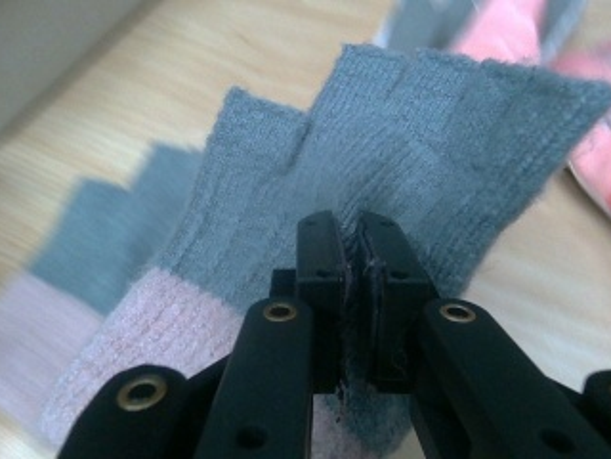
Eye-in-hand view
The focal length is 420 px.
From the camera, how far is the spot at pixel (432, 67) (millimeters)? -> About 127 mm.
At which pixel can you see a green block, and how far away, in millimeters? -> There isn't a green block in this view.
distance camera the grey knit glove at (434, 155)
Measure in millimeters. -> About 120 mm.
